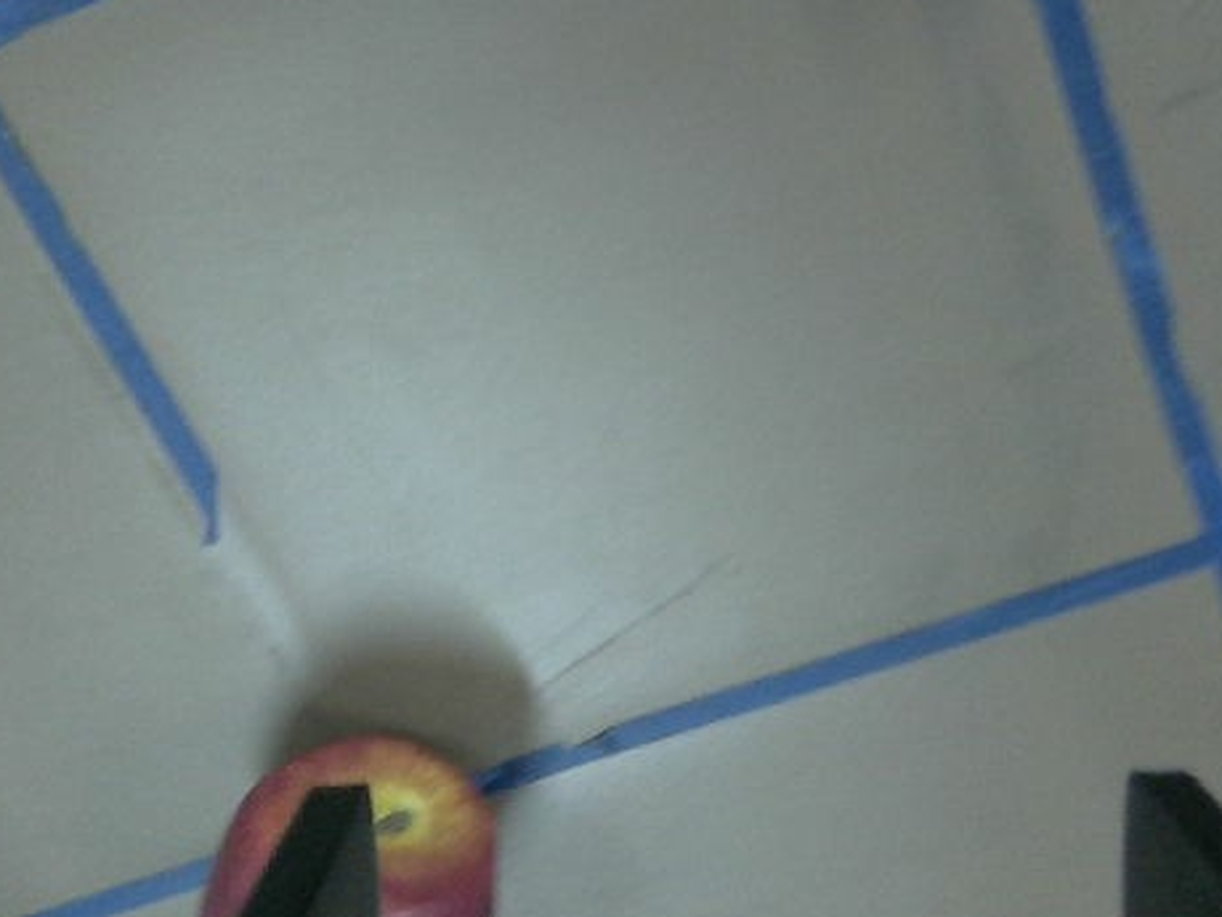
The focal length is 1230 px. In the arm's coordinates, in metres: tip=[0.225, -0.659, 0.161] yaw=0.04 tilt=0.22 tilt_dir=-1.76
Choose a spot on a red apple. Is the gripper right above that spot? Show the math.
Red apple: pixel (436, 841)
Spot straight below the gripper: (730, 404)
Gap right in the picture ~ -0.075 m
Gap up in the picture ~ -0.107 m
Picture right, in the arm's axes = (cos(yaw), sin(yaw)) = (cos(0.04), sin(0.04)) = (0.999, 0.040)
Picture up, in the arm's axes = (-sin(yaw), cos(yaw)) = (-0.040, 0.999)
Move = gap right * picture right + gap up * picture up = -0.075 * (0.999, 0.040) + (-0.107) * (-0.040, 0.999) = (-0.071, -0.110) m
New position = tip + move = (0.225, -0.659) + (-0.071, -0.110) = (0.154, -0.769) m
Distance to move = sqrt((-0.071)**2 + (-0.110)**2) = 0.131 m
Lined up (within 0.02 m)? 0.131 >= 0.02, so no
